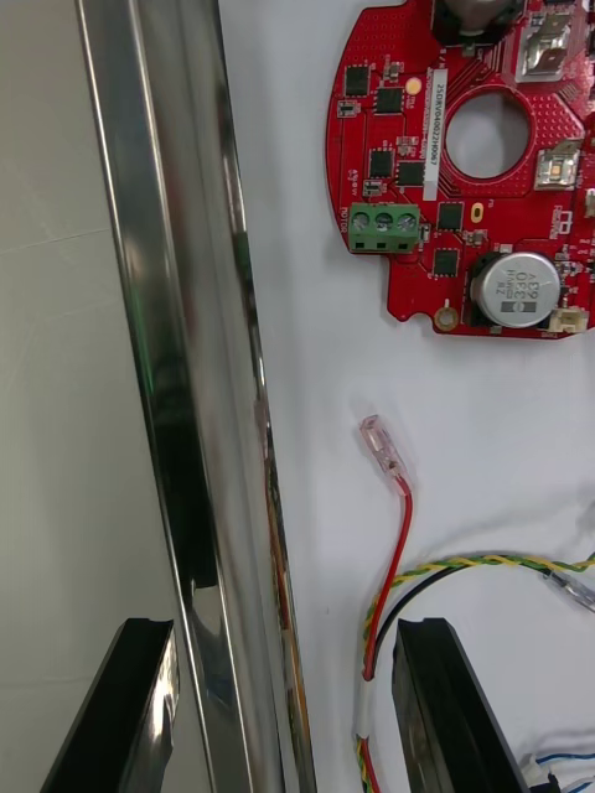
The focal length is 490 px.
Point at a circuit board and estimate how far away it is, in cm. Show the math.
Location: (391, 175)
Edges: (460, 37), (460, 333)
Span in the image = 333 - 37 = 296 px
Real span: about 6.5 cm
Distance = focal length * real span / span in the image = 490 * 6.5 / 296 = 10.8 cm
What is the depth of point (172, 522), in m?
0.107
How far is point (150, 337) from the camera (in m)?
0.096
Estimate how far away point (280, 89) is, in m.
0.114
